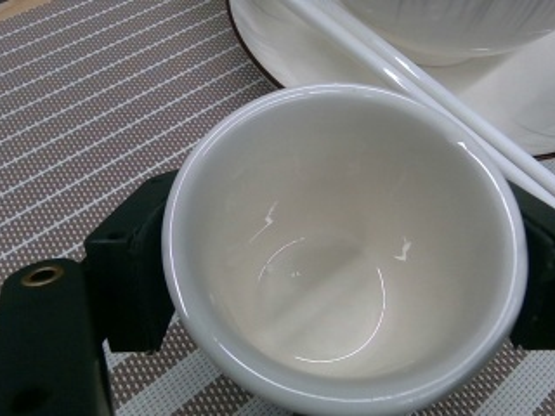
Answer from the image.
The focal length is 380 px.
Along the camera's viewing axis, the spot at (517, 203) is 3 inches out.
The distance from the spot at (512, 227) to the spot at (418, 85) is 3 inches.
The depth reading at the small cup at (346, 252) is 4 inches.
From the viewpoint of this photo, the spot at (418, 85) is 5 inches away.
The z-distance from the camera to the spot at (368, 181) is 4 inches.
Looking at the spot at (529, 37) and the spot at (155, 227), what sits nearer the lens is the spot at (155, 227).
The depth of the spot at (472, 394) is 4 inches.
